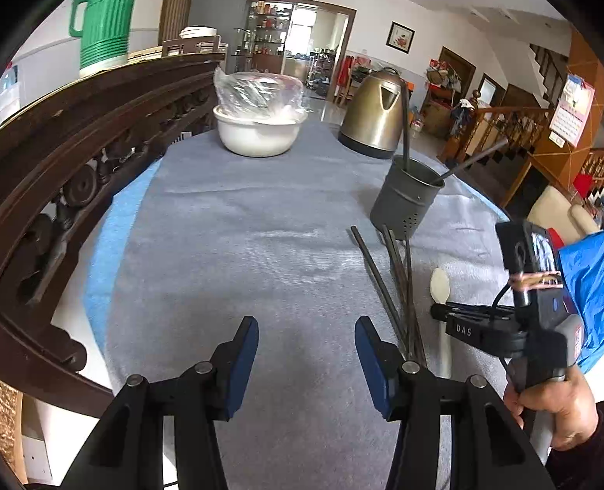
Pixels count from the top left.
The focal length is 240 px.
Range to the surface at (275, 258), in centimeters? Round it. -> 26 cm
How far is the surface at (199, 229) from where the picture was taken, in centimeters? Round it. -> 27 cm
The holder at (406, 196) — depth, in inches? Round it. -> 11 in
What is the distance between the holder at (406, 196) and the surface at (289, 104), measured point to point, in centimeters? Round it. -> 25 cm
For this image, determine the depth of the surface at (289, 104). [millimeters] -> 363 mm
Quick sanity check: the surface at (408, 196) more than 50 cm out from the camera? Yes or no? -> No
